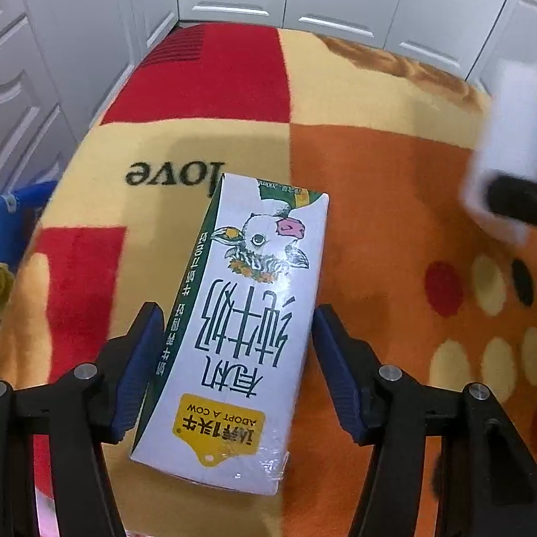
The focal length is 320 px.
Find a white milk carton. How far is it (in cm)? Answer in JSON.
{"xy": [217, 411], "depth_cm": 9.2}
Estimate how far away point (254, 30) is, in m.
0.266
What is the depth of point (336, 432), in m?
0.114
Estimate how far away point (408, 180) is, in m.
0.183
